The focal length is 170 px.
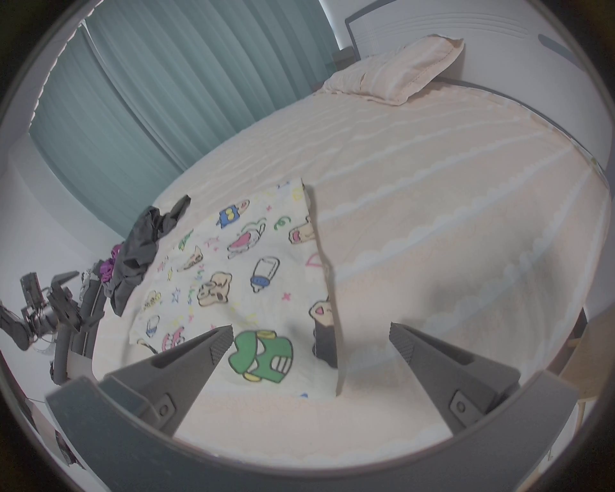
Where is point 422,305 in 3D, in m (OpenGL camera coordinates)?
(0.090, -0.046, -0.109)

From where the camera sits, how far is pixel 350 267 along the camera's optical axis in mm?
153

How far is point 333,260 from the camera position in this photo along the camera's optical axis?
16.4 centimetres

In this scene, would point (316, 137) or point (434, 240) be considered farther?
point (316, 137)

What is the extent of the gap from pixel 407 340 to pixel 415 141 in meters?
0.296

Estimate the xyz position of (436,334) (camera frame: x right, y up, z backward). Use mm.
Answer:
(95, -65, -93)

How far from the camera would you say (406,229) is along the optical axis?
0.489ft

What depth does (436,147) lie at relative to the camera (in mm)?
192

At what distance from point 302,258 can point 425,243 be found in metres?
0.118

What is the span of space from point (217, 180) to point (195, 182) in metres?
0.262

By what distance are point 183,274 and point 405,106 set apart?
0.588 metres

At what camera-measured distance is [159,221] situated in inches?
18.44

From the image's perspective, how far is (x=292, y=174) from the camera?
290mm

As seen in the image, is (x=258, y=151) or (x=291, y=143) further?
(x=258, y=151)

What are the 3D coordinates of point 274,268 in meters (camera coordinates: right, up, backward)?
(-0.031, -0.022, -0.157)

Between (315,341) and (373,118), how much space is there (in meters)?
0.447

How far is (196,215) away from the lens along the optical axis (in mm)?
379

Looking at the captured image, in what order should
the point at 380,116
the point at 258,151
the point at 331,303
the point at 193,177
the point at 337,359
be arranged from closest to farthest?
the point at 337,359, the point at 331,303, the point at 380,116, the point at 258,151, the point at 193,177

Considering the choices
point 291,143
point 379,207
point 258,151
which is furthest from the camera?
point 258,151

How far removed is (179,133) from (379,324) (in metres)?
1.856

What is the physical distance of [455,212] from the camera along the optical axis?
5.29 inches

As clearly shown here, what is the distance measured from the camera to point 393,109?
314mm

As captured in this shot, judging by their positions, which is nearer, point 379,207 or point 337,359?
point 337,359
